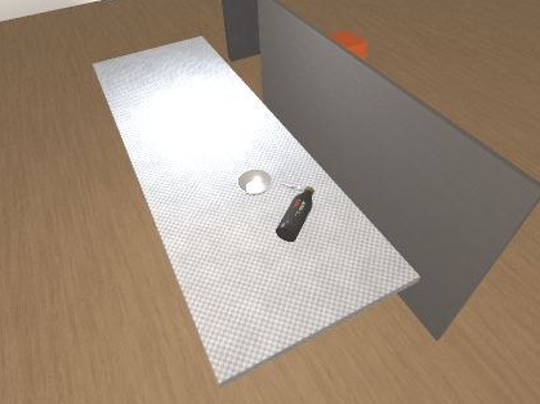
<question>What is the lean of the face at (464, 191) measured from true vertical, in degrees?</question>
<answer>roughly 0°</answer>
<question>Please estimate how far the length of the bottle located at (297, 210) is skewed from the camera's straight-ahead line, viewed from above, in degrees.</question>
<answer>roughly 27°</answer>
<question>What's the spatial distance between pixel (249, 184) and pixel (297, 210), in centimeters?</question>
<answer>roughly 22.3 centimetres</answer>
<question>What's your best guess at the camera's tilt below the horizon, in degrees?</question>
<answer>roughly 48°</answer>
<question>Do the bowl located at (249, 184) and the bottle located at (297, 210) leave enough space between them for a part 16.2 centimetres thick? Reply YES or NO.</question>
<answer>NO</answer>
